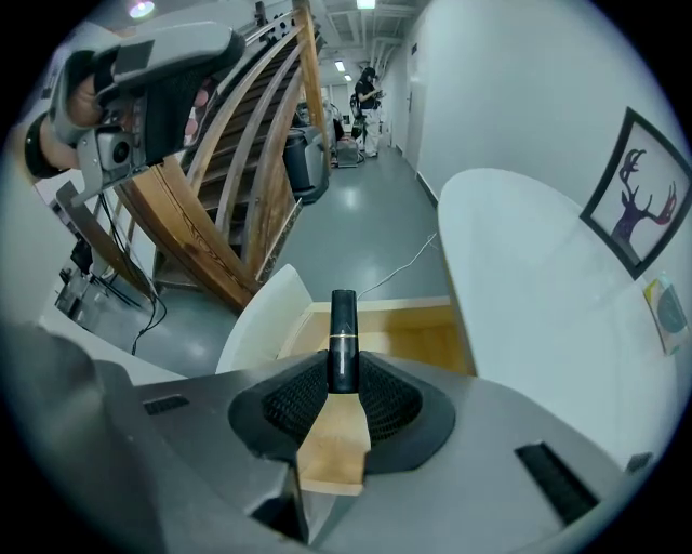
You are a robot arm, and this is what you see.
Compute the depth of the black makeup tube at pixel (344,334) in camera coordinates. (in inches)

4.5 in.

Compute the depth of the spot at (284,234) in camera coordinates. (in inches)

50.1 in.

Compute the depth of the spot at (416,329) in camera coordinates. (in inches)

10.5 in.

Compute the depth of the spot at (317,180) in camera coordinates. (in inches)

61.4 in.

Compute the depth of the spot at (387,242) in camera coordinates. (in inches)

47.9 in.

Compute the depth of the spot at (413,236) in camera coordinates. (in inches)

48.8 in.

